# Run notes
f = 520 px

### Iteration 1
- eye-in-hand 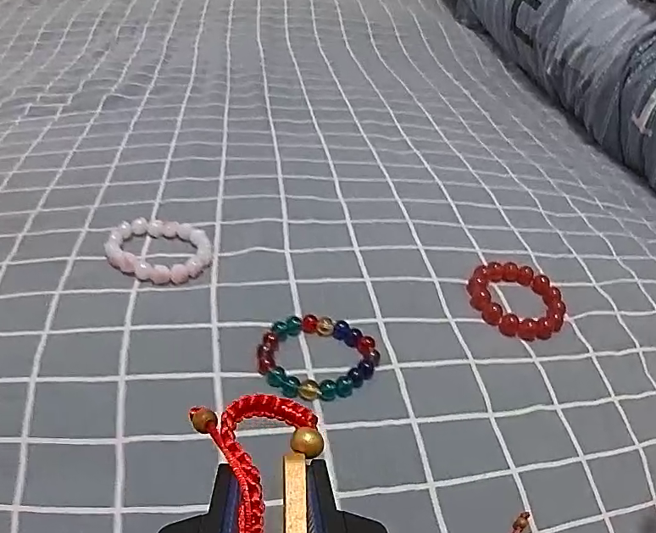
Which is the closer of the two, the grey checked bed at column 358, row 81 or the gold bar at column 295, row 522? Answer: The gold bar.
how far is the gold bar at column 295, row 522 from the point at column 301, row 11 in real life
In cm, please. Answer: ~96 centimetres.
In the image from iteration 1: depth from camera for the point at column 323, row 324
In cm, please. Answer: ~30 centimetres.

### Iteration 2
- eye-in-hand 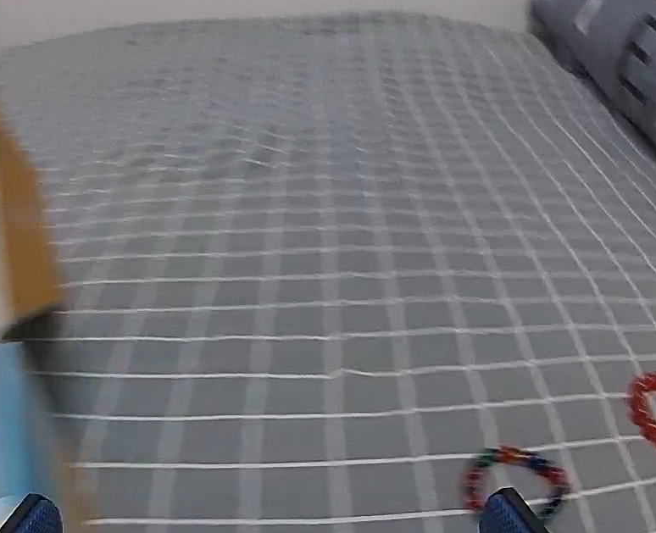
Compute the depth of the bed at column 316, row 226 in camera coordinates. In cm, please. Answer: ~50 centimetres.
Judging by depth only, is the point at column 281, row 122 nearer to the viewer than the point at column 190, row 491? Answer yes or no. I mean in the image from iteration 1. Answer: No.
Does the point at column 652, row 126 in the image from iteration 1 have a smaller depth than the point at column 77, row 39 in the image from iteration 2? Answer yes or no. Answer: Yes.
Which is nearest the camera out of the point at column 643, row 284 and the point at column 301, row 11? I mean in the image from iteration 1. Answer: The point at column 643, row 284.
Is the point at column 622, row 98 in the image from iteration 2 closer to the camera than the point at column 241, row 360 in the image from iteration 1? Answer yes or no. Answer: No.
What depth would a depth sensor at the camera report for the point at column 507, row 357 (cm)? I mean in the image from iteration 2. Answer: ~36 centimetres.
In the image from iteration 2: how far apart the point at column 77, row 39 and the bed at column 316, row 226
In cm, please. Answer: ~84 centimetres.
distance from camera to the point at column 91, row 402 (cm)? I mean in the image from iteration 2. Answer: ~31 centimetres.
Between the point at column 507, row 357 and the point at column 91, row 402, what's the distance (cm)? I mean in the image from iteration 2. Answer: ~29 centimetres.
